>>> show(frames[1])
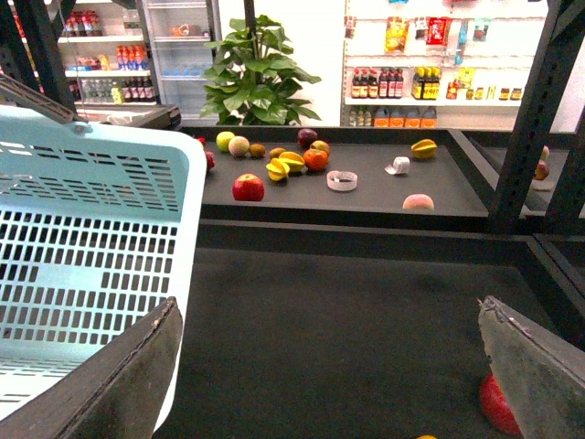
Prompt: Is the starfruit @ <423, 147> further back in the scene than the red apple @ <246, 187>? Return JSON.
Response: {"result": true}

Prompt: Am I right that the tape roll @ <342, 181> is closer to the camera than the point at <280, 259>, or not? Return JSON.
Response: {"result": false}

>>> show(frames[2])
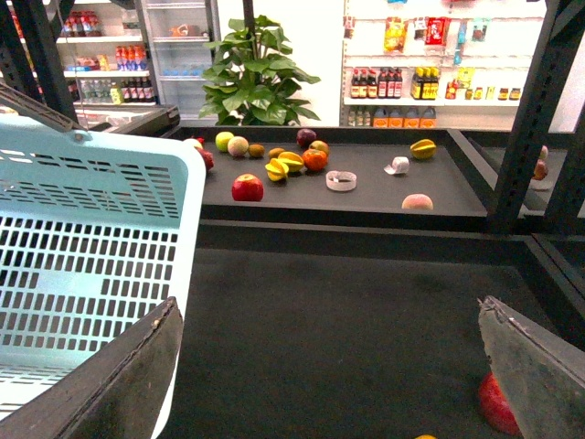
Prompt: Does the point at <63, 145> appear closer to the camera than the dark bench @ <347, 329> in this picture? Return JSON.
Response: {"result": true}

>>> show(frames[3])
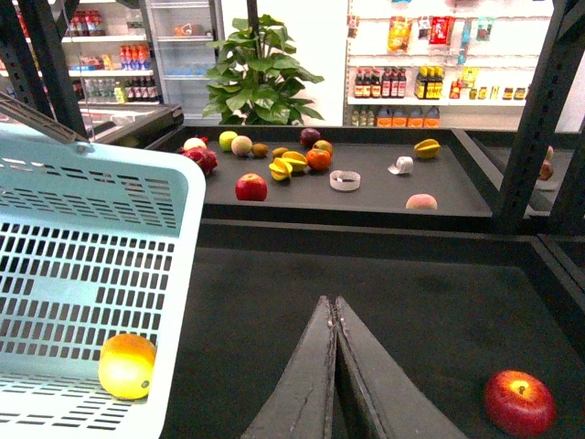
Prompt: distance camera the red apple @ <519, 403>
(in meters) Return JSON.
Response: {"result_m": 0.449}

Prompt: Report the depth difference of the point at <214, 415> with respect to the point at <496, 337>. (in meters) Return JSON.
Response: {"result_m": -0.109}

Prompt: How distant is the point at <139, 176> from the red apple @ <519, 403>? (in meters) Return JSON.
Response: {"result_m": 0.530}

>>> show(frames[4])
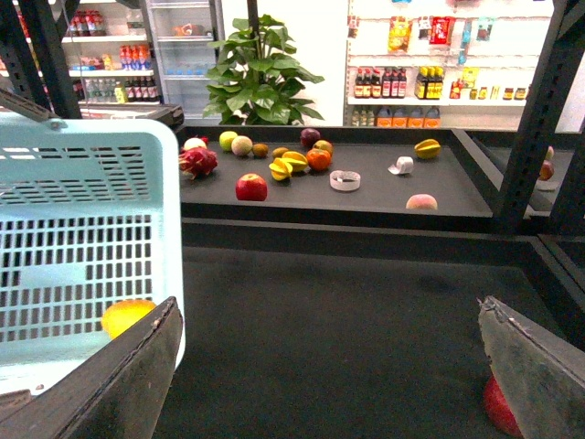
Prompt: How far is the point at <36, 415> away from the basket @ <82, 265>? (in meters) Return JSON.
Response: {"result_m": 0.532}

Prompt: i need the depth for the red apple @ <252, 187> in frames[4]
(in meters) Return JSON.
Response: {"result_m": 1.056}

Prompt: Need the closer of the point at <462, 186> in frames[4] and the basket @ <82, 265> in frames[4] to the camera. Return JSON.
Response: {"result": "basket @ <82, 265> in frames[4]"}

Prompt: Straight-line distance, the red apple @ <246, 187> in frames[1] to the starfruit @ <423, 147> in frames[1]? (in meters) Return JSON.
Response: {"result_m": 0.698}

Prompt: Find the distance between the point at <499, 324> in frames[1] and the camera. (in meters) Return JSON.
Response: {"result_m": 0.090}

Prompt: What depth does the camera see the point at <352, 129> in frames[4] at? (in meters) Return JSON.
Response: {"result_m": 1.503}

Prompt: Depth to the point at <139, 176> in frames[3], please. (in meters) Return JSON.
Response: {"result_m": 0.394}

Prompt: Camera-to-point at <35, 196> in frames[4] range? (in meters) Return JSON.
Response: {"result_m": 0.491}

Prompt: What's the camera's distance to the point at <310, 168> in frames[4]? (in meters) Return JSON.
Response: {"result_m": 1.295}

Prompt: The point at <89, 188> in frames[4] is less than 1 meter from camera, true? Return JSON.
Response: {"result": true}

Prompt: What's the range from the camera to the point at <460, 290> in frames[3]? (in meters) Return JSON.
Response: {"result_m": 0.728}

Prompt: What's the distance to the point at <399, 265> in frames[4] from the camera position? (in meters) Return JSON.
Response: {"result_m": 0.800}

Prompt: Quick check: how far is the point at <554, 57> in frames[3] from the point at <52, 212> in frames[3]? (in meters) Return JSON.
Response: {"result_m": 0.828}

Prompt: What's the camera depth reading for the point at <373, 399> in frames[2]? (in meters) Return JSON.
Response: {"result_m": 0.537}

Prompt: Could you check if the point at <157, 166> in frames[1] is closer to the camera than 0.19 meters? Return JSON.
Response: {"result": false}

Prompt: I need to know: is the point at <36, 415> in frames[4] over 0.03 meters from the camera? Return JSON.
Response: {"result": true}

